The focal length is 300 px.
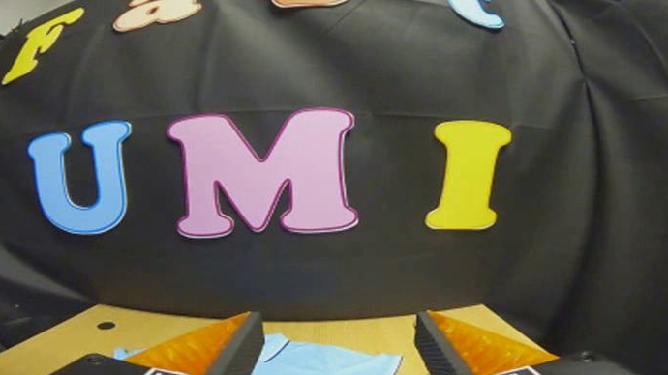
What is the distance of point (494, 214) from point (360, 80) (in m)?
0.46

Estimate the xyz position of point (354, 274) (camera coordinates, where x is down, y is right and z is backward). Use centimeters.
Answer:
(21.6, 4.6, -62.4)

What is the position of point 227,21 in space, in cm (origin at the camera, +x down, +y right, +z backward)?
(-39.3, -21.5, -46.8)

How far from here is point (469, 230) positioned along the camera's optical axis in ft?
2.04

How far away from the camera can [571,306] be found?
0.56m

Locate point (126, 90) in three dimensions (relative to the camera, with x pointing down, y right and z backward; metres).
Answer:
(-0.256, -0.453, -0.473)

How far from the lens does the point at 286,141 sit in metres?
0.54

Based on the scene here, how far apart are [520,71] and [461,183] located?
14.34 inches

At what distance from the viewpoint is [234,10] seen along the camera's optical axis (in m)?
0.46

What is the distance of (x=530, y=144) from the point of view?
57.8 cm

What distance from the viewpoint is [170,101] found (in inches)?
19.52

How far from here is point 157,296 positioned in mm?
598

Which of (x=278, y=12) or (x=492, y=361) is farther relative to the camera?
(x=278, y=12)

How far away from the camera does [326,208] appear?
57.7 cm

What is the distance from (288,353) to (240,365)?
1.728ft

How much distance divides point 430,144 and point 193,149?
0.47 meters

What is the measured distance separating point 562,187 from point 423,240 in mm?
427

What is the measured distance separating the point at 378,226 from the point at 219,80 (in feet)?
1.53

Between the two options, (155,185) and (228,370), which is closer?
(228,370)

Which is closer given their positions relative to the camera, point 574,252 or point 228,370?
point 228,370

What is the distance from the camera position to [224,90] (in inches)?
19.83
